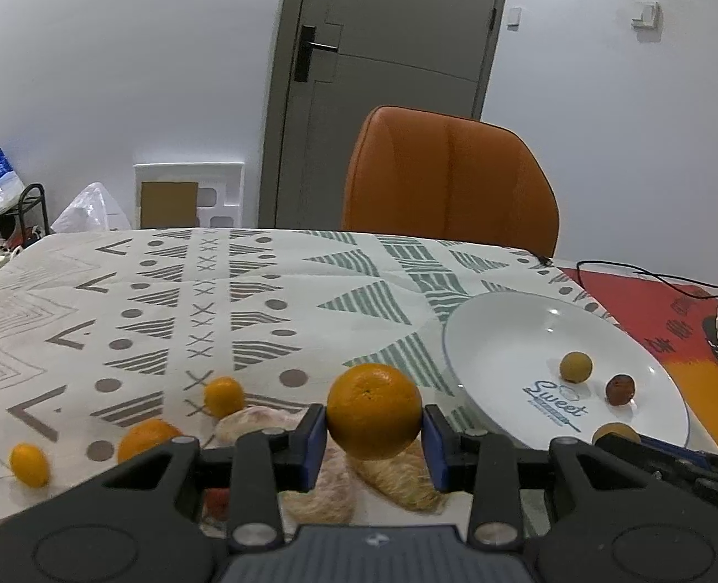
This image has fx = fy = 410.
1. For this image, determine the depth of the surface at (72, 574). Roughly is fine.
39 mm
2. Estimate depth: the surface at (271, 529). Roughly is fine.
60 mm
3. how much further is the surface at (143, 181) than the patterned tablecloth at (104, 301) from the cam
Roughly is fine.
1137 mm
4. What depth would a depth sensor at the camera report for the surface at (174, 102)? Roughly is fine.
1377 mm
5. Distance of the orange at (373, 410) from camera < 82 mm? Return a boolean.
false
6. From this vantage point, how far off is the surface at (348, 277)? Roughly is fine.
405 mm
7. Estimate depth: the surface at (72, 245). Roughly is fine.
401 mm
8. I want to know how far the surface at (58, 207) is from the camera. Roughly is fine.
1422 mm
